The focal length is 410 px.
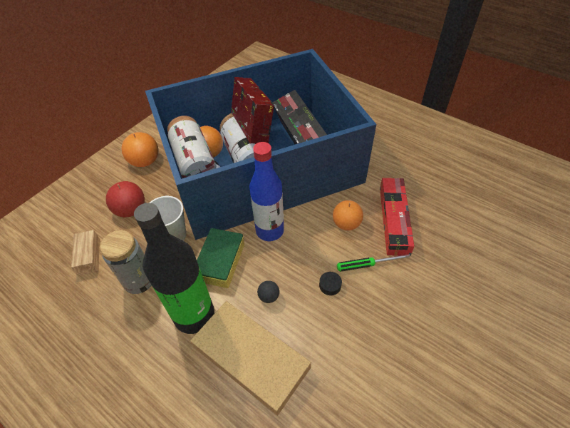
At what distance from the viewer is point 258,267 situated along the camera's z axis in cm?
81.5

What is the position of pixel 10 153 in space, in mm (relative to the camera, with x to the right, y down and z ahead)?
(-1528, -335, 2304)

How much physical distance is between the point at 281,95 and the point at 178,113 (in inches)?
10.20

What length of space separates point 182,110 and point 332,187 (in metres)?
0.391

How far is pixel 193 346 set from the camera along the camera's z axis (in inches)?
28.03

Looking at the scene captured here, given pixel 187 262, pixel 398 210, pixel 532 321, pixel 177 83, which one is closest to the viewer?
pixel 187 262

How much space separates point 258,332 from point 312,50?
661mm

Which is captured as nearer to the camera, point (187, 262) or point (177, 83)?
point (187, 262)

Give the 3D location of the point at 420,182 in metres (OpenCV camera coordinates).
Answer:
(0.308, -0.070, 0.941)

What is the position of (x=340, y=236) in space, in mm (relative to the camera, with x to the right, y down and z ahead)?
(114, 46, 856)

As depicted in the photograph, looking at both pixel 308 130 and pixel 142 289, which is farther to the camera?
pixel 308 130

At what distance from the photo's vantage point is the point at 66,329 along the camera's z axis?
2.452ft

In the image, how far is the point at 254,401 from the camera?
2.177 feet

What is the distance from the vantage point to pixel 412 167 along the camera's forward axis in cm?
97.2

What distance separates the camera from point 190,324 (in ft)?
2.317

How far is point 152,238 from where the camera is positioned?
0.542 metres

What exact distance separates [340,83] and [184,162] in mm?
384

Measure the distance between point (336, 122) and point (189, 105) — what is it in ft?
1.122

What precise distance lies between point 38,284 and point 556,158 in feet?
3.822

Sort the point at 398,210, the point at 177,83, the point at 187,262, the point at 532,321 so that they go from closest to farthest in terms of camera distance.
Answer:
the point at 187,262 < the point at 532,321 < the point at 398,210 < the point at 177,83

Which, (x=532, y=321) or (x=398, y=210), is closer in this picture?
(x=532, y=321)

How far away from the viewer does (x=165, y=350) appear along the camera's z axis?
0.718 metres

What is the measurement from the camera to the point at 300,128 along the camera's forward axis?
0.941m
